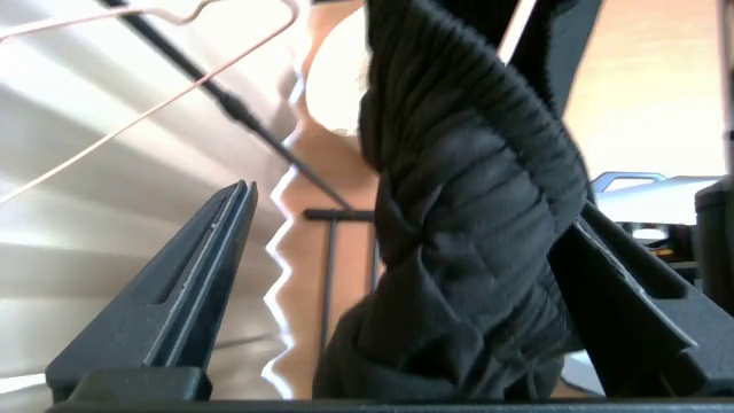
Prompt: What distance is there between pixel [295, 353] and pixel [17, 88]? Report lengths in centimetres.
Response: 104.9 centimetres

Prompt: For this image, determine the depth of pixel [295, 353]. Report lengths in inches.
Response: 50.9 inches

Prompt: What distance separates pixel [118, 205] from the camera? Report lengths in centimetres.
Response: 74.5 centimetres

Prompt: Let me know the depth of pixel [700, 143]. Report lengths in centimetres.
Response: 109.9 centimetres

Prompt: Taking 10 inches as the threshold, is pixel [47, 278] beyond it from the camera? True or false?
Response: true

